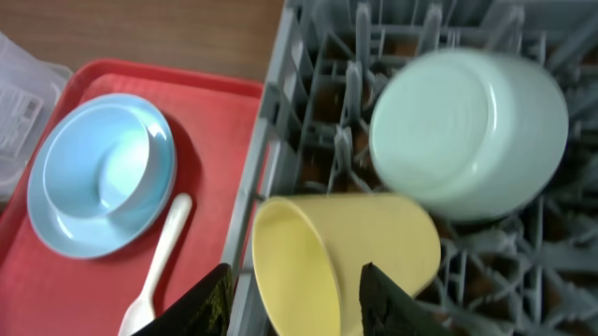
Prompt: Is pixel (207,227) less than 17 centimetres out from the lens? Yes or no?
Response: no

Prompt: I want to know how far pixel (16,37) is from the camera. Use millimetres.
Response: I'd say 462 millimetres.

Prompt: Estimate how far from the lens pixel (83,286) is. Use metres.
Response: Looks like 0.319 metres.

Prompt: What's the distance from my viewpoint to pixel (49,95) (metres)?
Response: About 0.370 metres from the camera.

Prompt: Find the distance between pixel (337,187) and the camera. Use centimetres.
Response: About 28.2 centimetres.

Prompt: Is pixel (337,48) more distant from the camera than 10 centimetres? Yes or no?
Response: yes

